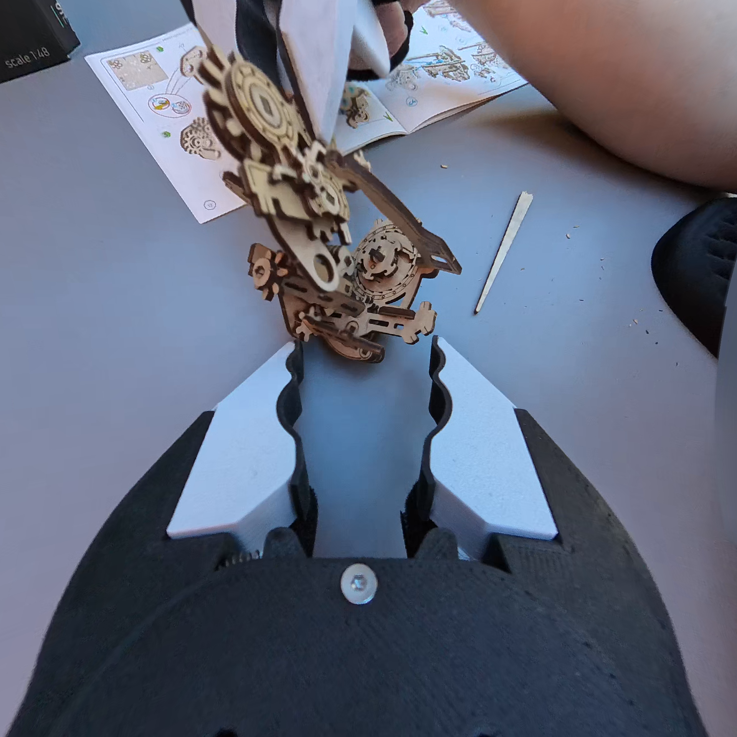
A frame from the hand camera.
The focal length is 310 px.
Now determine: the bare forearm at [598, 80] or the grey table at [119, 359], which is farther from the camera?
bare forearm
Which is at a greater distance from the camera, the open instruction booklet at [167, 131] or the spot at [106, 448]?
open instruction booklet at [167, 131]
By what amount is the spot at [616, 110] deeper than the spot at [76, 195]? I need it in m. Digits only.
0.040
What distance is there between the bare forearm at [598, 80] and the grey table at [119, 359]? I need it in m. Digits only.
0.320
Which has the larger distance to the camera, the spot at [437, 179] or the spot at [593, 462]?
spot at [437, 179]
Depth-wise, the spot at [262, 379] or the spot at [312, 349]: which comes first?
spot at [262, 379]
